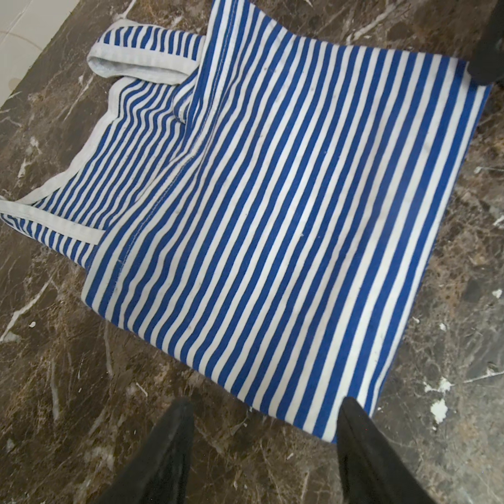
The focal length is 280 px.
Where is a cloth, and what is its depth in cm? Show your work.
Pixel: (243, 207)
Edges: (160, 348), (282, 27)
Span in the image = sqrt((282 - 160)**2 + (348 - 27)**2) = 343 px
True span ~ 24.3 cm
Depth = focal length * true span / span in the image = 280 * 24.3 / 343 = 19.8 cm
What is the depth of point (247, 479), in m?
0.166
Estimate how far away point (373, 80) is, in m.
0.190
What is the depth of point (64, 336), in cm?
22.3
